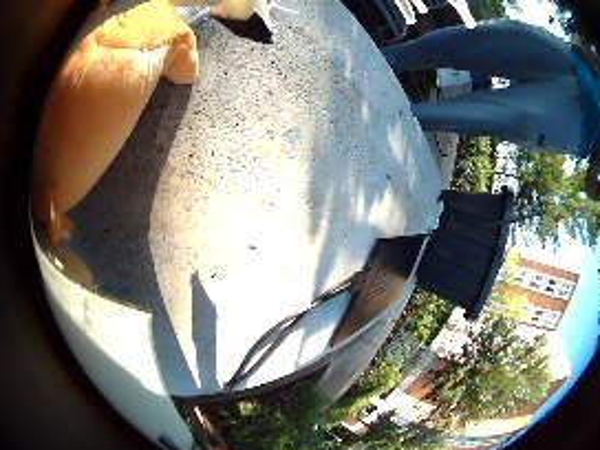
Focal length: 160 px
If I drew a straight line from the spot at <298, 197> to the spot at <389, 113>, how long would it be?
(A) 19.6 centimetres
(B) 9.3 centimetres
A

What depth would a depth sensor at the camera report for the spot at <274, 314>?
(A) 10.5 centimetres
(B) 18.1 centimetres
B

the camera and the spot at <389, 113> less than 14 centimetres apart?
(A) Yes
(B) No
B

